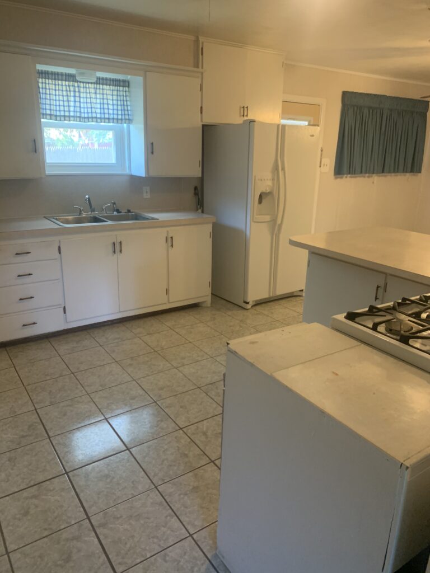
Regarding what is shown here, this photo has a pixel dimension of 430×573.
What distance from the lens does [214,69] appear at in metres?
3.91

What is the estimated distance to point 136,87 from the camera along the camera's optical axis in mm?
3629

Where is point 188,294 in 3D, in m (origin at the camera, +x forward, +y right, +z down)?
(3.98, -0.24, 0.07)

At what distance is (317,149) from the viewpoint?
4082 mm

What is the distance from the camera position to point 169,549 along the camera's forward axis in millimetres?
1611

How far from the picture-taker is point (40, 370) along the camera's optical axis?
9.43 feet

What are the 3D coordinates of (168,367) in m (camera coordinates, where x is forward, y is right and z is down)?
(2.95, -0.32, 0.57)

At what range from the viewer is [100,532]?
167cm

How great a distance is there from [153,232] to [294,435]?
2760 mm

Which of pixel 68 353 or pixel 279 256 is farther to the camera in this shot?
pixel 279 256

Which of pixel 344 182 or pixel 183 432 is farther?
pixel 344 182

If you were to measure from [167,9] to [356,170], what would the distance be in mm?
3257

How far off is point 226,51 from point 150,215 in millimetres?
1687

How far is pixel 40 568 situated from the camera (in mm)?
1522

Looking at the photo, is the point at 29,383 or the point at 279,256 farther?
the point at 279,256

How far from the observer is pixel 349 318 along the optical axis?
1427mm

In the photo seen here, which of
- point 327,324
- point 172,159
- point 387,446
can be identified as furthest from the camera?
point 172,159

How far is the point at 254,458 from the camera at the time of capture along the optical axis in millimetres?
1249

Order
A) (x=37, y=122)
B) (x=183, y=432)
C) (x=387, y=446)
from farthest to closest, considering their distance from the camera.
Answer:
(x=37, y=122) → (x=183, y=432) → (x=387, y=446)

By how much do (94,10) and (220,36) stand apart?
1119 millimetres

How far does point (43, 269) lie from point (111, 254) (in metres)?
0.53

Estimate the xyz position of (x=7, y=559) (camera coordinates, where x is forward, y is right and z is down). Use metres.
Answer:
(1.55, -0.76, 1.00)

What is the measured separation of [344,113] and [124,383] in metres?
4.25
